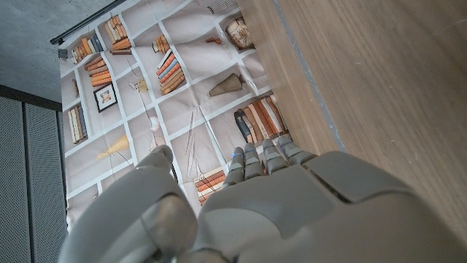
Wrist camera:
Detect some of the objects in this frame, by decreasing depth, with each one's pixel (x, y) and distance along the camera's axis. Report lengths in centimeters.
- grey perforated metal panel: [47, 203], 102.1 cm
- black binder clip: [62, 53], 80.7 cm
- bookshelf print backdrop: [116, 110], 66.3 cm

